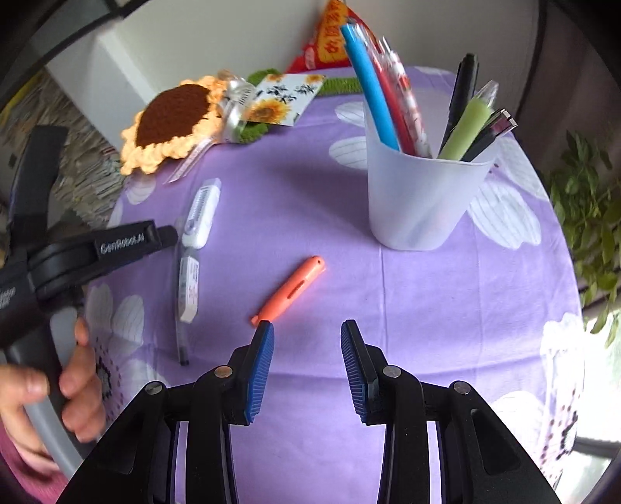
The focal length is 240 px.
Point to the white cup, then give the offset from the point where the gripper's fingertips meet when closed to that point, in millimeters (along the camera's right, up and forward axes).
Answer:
[419,201], offset (56, 69, -19)

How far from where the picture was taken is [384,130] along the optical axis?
111 mm

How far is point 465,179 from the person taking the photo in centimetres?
8.8

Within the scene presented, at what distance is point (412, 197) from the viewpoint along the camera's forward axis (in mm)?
110

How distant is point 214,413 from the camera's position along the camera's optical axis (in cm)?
5.6

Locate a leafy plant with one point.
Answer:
[590,217]

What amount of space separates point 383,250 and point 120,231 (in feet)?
0.559

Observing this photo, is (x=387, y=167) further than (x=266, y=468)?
No

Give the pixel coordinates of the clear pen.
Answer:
(183,329)

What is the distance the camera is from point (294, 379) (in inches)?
5.86

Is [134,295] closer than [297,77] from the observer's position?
Yes

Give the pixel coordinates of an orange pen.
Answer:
(289, 290)

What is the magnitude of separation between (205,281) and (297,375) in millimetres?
109

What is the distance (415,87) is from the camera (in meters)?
0.240

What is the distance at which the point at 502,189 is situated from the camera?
165 mm

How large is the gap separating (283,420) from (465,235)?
0.194m

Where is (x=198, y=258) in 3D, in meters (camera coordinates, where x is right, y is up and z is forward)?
(-0.100, 0.006, 0.200)

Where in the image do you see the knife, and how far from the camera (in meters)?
(202, 213), 0.205 meters

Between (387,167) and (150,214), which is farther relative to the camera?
(150,214)

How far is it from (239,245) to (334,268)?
84 millimetres

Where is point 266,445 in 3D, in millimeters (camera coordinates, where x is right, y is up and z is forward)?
(-30, -129, 133)

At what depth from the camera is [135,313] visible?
19.7 cm
